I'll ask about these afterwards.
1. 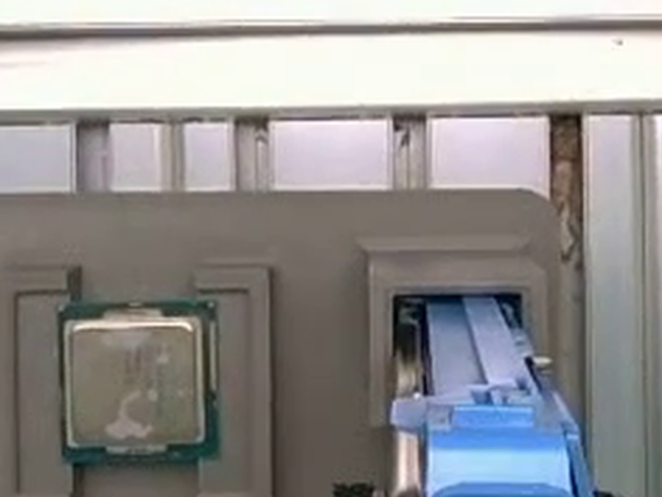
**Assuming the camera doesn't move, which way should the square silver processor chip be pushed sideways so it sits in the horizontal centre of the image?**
right

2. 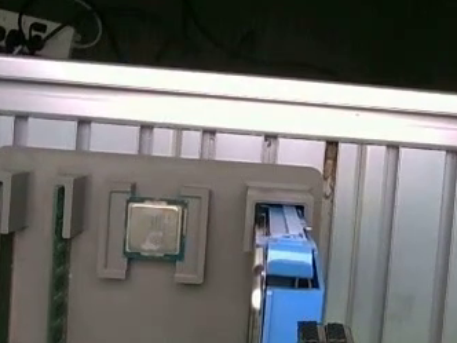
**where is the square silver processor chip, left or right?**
left

